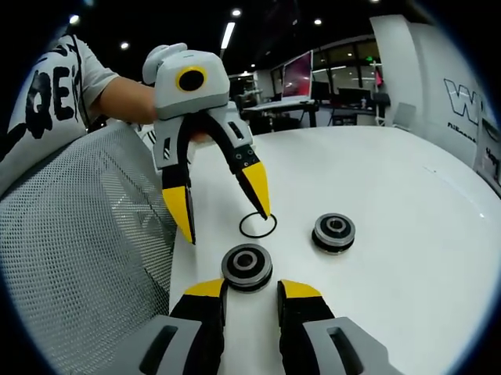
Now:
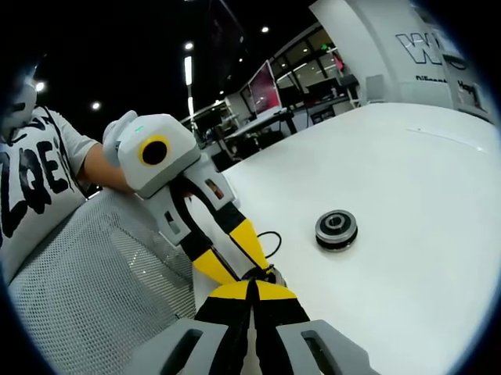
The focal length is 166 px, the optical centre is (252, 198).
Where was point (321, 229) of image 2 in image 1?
[320, 227]
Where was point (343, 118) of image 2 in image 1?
[365, 130]
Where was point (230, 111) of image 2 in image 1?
[255, 85]
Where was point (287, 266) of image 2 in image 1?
[278, 254]
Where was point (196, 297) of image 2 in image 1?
[175, 258]
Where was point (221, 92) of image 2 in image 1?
[253, 65]
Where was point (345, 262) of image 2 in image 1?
[336, 265]
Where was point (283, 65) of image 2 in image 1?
[323, 60]
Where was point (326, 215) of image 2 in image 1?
[329, 215]
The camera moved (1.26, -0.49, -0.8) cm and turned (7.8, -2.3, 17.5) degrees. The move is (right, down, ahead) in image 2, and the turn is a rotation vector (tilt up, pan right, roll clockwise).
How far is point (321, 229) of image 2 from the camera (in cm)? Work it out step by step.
Match in image 1: (320, 227)
Lens distortion: too large to triangulate
Estimated depth ≈ 14.8 cm
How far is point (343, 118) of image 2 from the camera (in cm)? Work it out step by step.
Match in image 1: (365, 130)
Lens distortion: too large to triangulate
Estimated depth ≈ 60.3 cm
